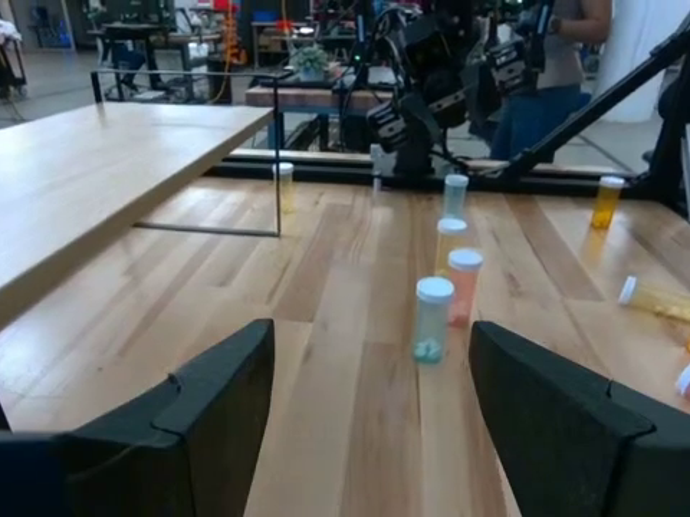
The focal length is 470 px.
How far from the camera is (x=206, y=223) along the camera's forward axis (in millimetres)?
585

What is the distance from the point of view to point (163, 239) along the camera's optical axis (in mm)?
544

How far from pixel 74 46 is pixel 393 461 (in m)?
5.841

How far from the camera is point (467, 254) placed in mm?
381

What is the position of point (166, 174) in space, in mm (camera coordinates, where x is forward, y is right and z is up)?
(279, -108, 51)

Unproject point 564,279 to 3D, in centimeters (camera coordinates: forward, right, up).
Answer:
(47.4, 22.3, -2.1)

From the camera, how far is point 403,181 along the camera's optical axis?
70.6 cm

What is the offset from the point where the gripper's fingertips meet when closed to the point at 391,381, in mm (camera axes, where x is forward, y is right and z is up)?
(231, 25, -70)

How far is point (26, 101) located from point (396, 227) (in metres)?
4.955

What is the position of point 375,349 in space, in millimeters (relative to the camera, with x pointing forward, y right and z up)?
(371, 25, -73)

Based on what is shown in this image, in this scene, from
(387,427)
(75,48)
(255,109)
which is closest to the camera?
(387,427)

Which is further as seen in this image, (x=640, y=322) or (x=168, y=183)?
(x=640, y=322)

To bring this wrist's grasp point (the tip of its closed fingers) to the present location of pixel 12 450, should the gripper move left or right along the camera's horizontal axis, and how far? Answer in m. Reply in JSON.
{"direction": "left", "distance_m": 0.033}

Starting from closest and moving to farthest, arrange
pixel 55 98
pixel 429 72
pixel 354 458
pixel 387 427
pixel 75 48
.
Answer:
pixel 354 458
pixel 387 427
pixel 429 72
pixel 55 98
pixel 75 48

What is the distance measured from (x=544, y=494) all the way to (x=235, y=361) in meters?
0.057

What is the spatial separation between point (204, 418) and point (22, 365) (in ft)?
1.177

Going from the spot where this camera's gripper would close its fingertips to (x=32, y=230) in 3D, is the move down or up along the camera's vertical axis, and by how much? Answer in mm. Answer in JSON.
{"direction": "up", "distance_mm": 32}

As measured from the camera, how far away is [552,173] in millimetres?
734

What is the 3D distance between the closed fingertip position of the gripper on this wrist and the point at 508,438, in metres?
0.034

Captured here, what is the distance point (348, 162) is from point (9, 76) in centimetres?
472.8

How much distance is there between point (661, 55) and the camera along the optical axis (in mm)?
611

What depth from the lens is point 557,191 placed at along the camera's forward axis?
0.702 m

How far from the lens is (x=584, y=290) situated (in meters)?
0.454

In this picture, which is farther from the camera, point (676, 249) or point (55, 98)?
point (55, 98)

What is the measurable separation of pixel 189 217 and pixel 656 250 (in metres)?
0.568

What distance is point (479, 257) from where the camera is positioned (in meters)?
0.375

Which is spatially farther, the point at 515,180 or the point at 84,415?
the point at 515,180
